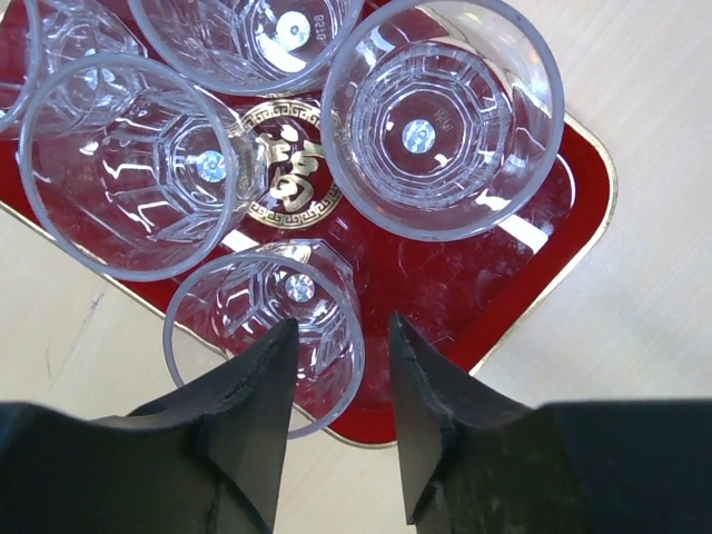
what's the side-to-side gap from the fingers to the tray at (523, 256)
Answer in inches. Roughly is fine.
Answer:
My estimate is 3 inches to the right.
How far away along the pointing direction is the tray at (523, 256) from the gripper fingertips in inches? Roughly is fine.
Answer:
About 2 inches, forward only.
